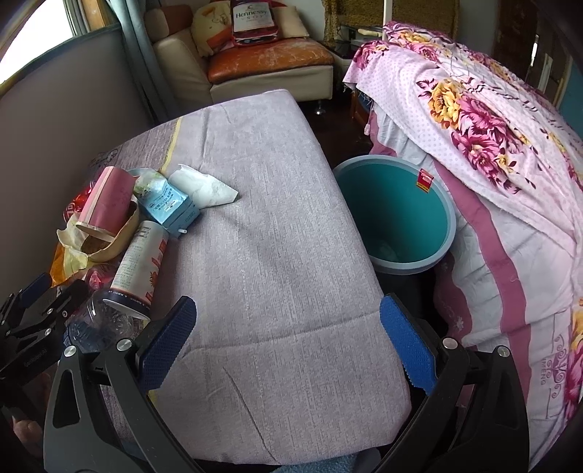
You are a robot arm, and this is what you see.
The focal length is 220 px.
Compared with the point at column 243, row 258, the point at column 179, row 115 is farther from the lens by 69.3 cm.
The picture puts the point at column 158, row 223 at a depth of 23.5 cm.
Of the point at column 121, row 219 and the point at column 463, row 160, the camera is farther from the point at column 463, row 160.
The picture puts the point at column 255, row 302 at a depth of 21.2 cm.
